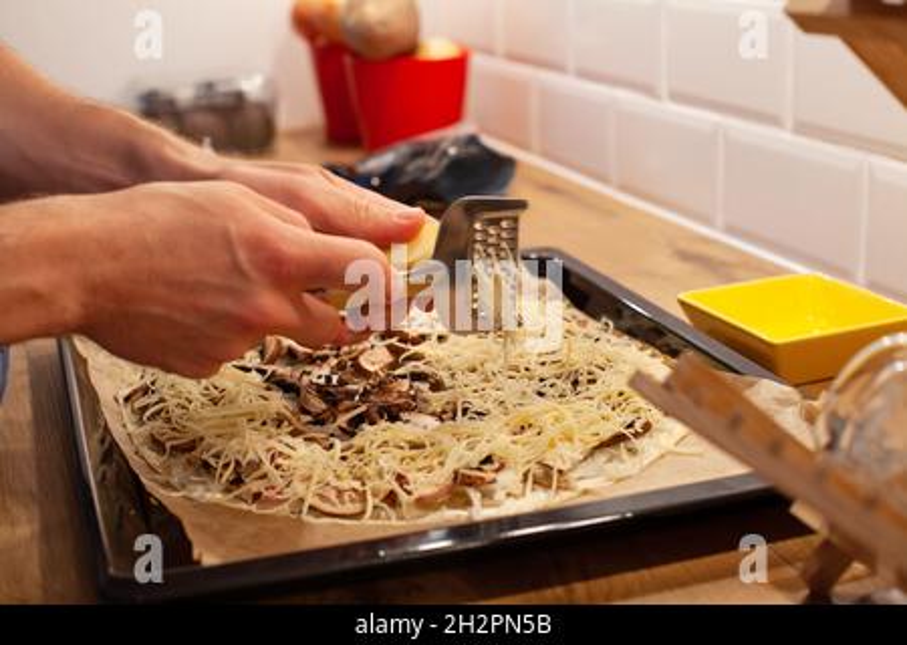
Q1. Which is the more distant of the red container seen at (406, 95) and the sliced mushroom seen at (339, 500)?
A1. the red container

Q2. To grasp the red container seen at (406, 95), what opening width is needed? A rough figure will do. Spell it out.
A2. twelve centimetres

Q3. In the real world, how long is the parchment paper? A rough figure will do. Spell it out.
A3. thirty-nine centimetres

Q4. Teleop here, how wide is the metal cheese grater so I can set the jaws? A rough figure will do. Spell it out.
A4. six centimetres

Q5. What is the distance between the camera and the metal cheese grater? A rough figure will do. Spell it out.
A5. one hundred thirty-six centimetres

